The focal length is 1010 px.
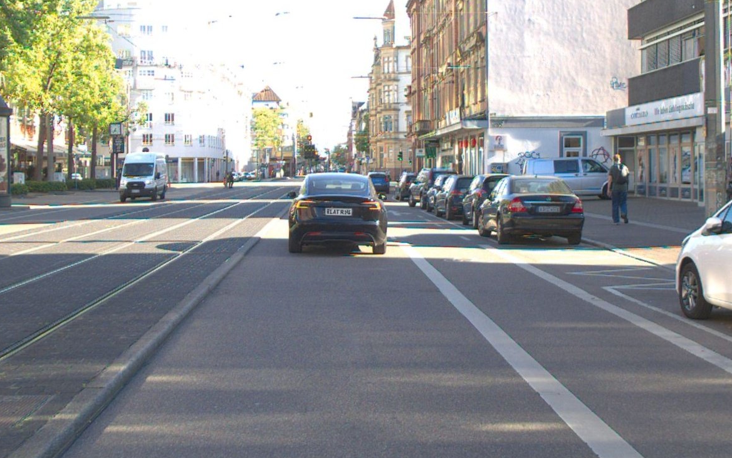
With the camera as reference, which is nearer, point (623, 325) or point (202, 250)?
point (623, 325)

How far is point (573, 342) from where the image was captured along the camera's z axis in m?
9.12

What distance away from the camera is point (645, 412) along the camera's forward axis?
6.46 meters

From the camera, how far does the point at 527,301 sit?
12.1 meters

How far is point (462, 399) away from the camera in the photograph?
6789mm

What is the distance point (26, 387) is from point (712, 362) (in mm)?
5233

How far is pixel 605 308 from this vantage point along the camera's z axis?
11478 mm

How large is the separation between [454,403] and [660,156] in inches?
1577

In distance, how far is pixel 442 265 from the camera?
647 inches

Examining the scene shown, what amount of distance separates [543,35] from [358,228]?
123 feet

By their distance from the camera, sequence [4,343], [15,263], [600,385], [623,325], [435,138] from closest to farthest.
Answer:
[600,385] < [4,343] < [623,325] < [15,263] < [435,138]

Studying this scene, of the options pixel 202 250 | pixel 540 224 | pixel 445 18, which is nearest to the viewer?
pixel 202 250

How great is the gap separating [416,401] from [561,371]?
1.52m

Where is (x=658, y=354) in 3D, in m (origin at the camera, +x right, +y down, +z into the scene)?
(2.47, 1.00, 8.67)

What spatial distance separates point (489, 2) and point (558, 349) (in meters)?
45.6

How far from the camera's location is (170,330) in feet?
30.5

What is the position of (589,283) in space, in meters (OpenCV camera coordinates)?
(3.12, 0.72, 14.23)

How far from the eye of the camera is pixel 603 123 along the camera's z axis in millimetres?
52947

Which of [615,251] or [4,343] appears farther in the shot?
[615,251]

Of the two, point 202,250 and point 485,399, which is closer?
point 485,399

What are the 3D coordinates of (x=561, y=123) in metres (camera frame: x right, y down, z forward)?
(10.23, -5.28, 52.97)

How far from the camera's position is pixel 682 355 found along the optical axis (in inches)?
339

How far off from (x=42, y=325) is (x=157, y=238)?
1244 cm
